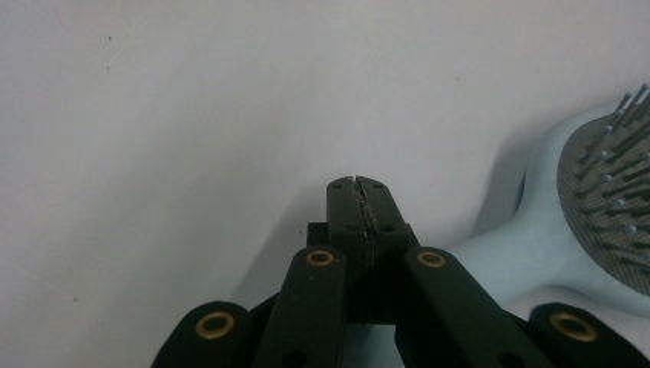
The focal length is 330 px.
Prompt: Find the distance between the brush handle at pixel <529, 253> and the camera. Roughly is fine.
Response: 4 in.

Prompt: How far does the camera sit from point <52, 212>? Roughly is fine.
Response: About 5 in.

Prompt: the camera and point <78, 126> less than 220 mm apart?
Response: yes

